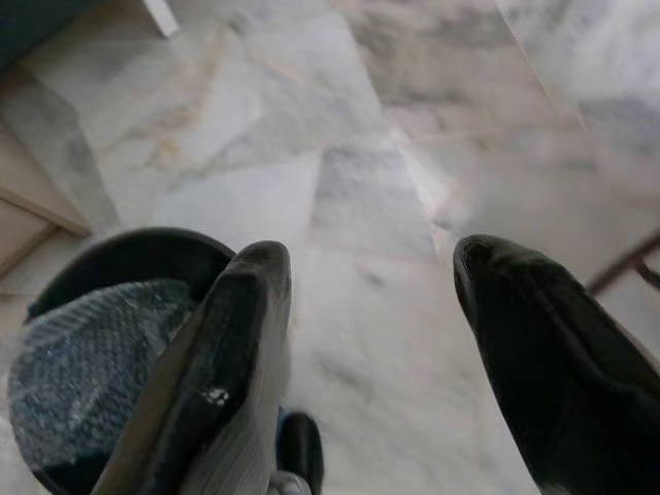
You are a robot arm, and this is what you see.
Does the surface at <420, 192> sit beyond the 10 inches mark from the camera?

yes

Tell me the distance from the viewpoint to the surface at <25, 367>. Measure in inches.

16.8 inches

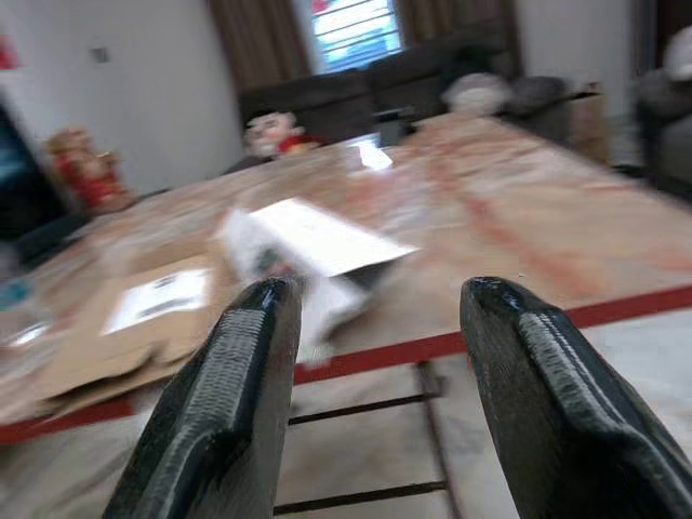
Does the white box at <315, 237> sit beyond the 7 inches mark from the camera?

yes

Tell me the distance from the viewpoint to the surface at <479, 357>. Measure in inches.

3.6 inches

